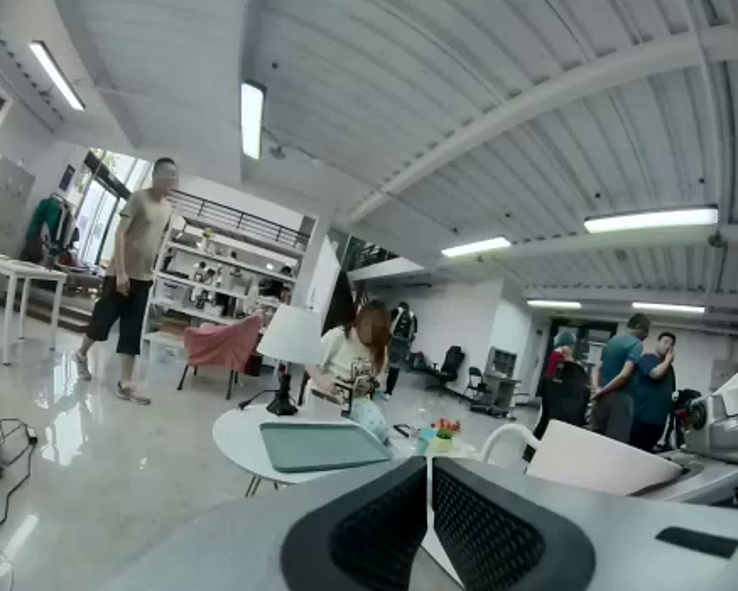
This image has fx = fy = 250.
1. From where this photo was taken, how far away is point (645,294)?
I'd estimate 2.78 m.
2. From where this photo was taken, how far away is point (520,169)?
I'd estimate 2.14 m.
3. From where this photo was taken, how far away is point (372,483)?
I'd estimate 0.08 m.
